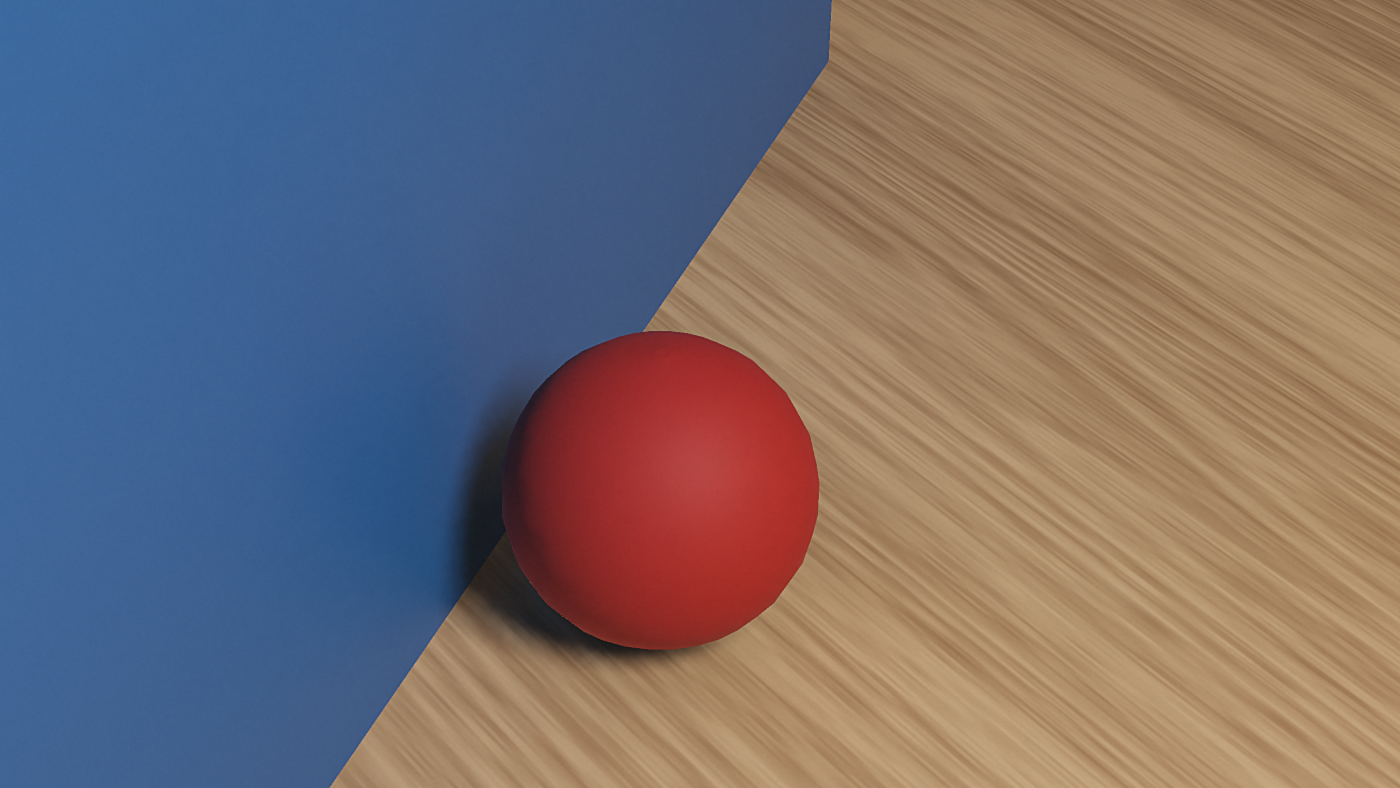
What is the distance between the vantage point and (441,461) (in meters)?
0.47

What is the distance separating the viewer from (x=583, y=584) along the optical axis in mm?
455

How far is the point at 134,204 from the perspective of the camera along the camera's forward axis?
1.148ft

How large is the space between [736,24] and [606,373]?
0.481 ft

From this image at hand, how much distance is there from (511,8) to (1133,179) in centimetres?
19.7

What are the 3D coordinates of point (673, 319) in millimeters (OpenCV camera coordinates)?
(-5, -14, 567)

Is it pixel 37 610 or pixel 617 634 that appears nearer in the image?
pixel 37 610

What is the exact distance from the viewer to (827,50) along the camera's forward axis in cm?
66.1

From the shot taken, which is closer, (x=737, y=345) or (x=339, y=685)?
(x=339, y=685)

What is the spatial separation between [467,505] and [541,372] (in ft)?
0.11

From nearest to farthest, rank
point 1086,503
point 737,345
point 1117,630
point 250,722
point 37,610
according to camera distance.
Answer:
1. point 37,610
2. point 250,722
3. point 1117,630
4. point 1086,503
5. point 737,345

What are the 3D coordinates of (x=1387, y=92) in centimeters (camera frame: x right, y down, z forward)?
(14.8, -6.5, 65.8)

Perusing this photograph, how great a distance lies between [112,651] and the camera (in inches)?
14.42

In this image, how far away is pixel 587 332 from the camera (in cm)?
52.9

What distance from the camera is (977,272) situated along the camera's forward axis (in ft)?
1.92

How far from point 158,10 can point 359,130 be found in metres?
0.07

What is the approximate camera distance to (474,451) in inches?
18.99
